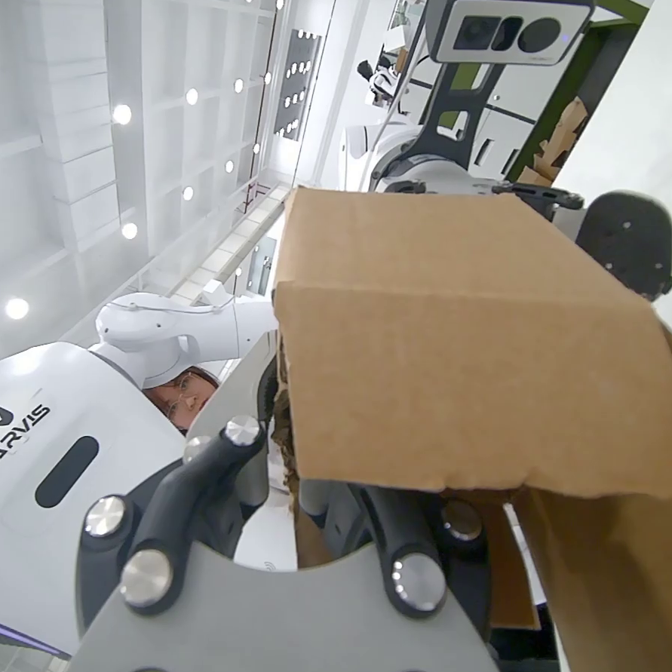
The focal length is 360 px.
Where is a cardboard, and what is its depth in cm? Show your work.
Position in the image: (450, 329)
Edge pixels: (282, 337), (668, 349)
Apparent size = √((668 − 282)² + (349 − 337)²) = 386 px
Physical size ≈ 7.2 cm
Distance from the camera = focal length × physical size / apparent size = 360 × 7.2 / 386 = 6.7 cm
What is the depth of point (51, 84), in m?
3.27
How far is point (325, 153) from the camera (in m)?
6.35
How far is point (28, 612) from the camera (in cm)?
28.0
